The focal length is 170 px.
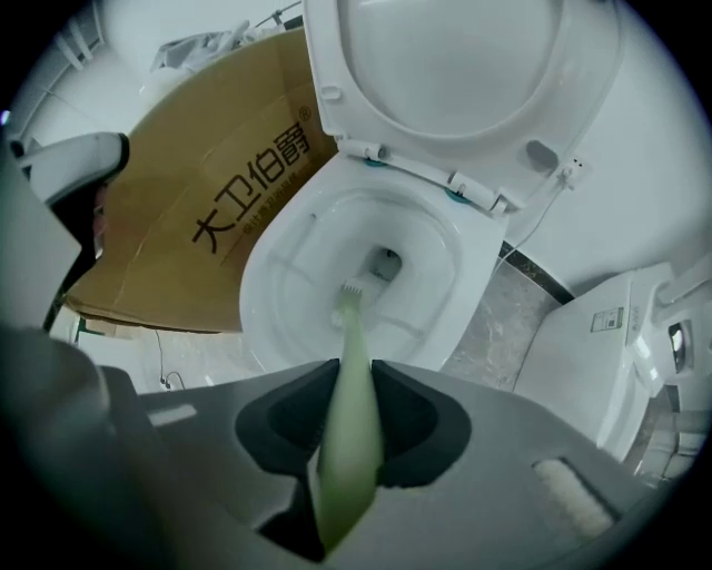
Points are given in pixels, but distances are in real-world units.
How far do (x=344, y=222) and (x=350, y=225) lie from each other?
18mm

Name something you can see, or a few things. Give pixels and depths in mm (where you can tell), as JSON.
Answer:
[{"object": "toilet bowl", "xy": [264, 292], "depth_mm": 270}, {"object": "toilet brush", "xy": [350, 332]}]

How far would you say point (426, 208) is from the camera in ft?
0.861

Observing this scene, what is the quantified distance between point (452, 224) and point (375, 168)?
0.173 metres

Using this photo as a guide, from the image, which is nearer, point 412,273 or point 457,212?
point 457,212

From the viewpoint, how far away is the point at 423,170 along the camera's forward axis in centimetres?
23.8

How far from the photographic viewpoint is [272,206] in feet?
1.194

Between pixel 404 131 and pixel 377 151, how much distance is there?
6.7 cm

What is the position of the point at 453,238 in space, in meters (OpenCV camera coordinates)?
(0.151, -0.065, 0.238)

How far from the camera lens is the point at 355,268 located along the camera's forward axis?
0.419m

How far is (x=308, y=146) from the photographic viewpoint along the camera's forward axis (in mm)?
339

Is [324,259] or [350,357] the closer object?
[350,357]

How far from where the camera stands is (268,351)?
22.4 cm

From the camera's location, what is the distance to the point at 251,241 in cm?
36.9

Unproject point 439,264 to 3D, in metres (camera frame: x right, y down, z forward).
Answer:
(0.159, -0.031, 0.300)

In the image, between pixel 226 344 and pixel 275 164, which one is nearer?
pixel 275 164

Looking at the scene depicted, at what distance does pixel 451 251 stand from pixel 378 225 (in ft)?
0.584

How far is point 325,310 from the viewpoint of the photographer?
346 millimetres
